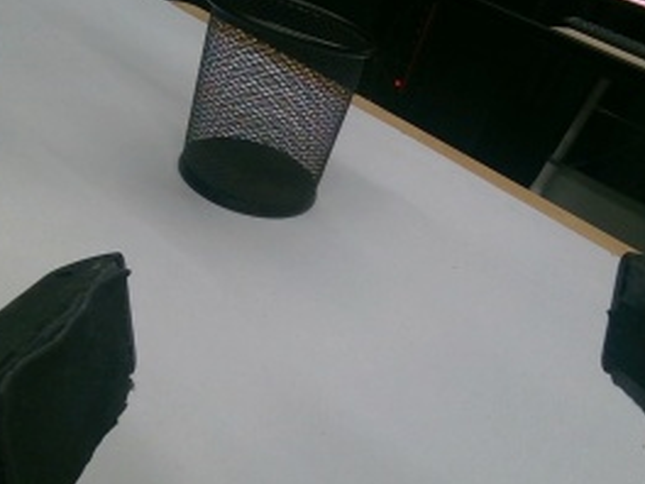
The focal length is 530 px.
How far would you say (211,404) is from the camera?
0.599 ft

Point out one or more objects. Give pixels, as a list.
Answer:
- mesh cup (267, 99)

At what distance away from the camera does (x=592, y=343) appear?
292mm

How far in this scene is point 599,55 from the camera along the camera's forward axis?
1005mm

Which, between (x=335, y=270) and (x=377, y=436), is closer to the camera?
(x=377, y=436)

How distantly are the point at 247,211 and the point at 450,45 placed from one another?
5.654 feet

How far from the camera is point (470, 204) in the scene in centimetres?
40.0

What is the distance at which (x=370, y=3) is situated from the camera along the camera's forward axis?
1482 mm

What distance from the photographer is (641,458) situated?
0.23 metres

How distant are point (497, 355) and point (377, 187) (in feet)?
0.52

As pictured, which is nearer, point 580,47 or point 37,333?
point 37,333

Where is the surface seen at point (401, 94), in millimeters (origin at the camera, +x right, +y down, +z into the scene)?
(294, -546, 1955)

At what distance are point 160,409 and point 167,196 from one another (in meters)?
0.13

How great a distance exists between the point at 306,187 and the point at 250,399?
0.457 feet

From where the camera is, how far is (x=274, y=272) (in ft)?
0.84

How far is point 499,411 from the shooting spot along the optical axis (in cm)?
22.5

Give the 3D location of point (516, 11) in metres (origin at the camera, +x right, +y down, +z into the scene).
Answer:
(0.537, -0.638, 1.456)
